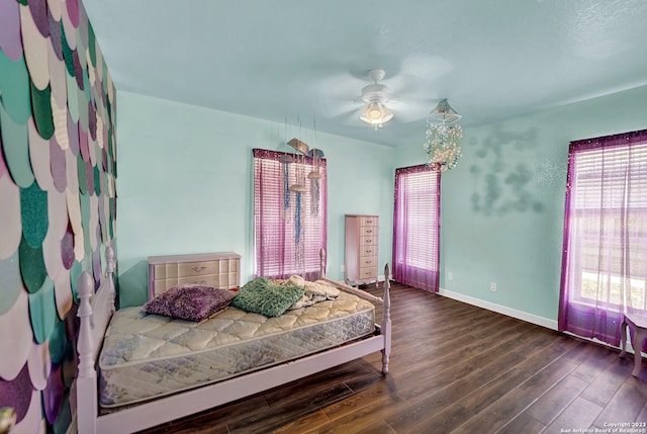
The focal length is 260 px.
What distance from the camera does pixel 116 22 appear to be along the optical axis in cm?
184

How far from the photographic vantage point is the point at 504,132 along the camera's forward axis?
360cm

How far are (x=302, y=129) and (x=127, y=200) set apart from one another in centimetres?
249

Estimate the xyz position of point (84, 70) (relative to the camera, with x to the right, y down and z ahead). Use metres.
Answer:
(-1.57, -0.97, 1.73)

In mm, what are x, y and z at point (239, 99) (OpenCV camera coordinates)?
(-991, -1377, 3090)

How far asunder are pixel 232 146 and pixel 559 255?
4308 millimetres

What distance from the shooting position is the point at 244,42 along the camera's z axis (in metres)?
2.03

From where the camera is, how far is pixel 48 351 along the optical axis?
1.19m

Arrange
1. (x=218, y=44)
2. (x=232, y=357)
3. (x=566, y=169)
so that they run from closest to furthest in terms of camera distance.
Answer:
(x=232, y=357) → (x=218, y=44) → (x=566, y=169)

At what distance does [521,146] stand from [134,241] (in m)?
4.94

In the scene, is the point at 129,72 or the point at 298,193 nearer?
the point at 129,72

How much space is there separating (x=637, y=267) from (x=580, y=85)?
187cm

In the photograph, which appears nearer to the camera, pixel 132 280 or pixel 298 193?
pixel 132 280

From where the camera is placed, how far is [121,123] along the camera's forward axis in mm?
2963

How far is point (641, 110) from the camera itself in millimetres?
2576

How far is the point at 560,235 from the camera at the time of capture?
10.2 ft

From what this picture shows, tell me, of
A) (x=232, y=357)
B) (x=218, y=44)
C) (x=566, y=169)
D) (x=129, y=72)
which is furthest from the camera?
(x=566, y=169)

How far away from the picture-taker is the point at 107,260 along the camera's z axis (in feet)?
7.69

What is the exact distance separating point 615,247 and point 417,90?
260cm

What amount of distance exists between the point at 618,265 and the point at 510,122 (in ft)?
6.63

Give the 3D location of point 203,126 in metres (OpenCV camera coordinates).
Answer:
(-1.54, -1.16, 3.39)

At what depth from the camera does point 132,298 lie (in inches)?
122

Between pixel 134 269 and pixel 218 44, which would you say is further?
pixel 134 269
